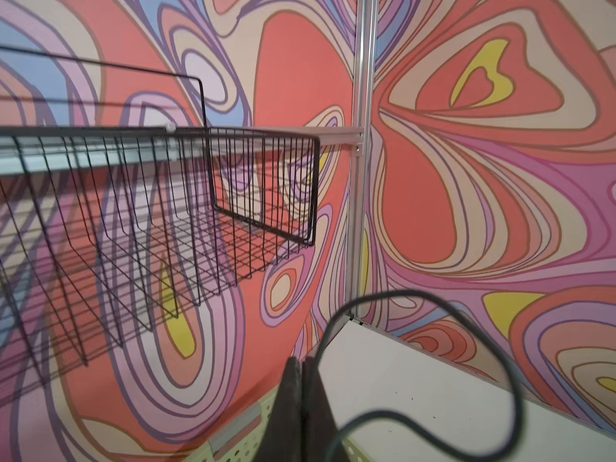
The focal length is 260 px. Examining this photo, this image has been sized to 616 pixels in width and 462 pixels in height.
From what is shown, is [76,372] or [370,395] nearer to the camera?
[76,372]

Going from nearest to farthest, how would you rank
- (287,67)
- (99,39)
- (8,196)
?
(8,196)
(99,39)
(287,67)

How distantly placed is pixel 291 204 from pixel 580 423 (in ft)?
1.997

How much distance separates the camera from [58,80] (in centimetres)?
21.4

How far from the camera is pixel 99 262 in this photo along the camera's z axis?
0.261 meters

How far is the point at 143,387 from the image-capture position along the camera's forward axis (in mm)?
320

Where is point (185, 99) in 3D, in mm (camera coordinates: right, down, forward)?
(-148, -148, 303)

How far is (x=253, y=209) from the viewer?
0.420 metres

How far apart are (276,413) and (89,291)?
0.290 meters

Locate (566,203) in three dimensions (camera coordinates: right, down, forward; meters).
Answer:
(0.424, -0.042, 0.439)

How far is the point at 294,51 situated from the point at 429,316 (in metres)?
0.608

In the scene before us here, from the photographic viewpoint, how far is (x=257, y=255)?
17.27 inches

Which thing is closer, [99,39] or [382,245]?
[99,39]

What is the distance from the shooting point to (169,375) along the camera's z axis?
1.134 ft

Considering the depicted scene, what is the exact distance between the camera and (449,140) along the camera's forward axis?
514mm

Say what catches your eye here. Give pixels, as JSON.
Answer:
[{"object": "thin dark cable", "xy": [406, 295]}]

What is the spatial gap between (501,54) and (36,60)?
61.0 centimetres

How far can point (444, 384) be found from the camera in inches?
20.79
